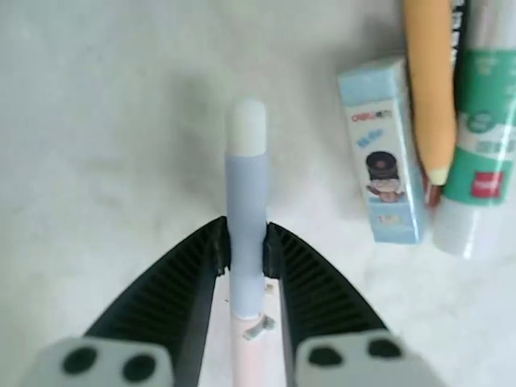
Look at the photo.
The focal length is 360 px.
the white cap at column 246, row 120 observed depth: 5 in.
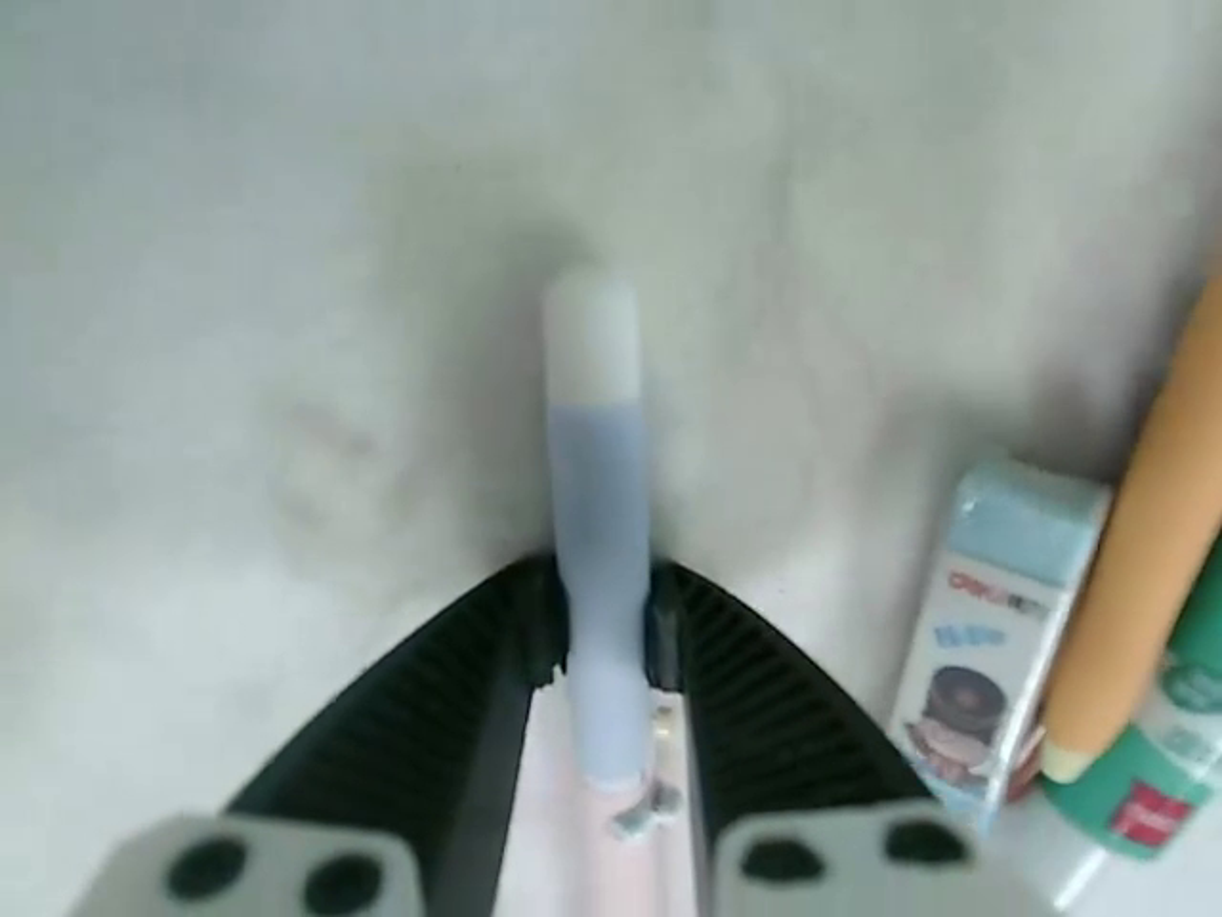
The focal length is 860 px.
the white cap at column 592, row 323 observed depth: 5 in.
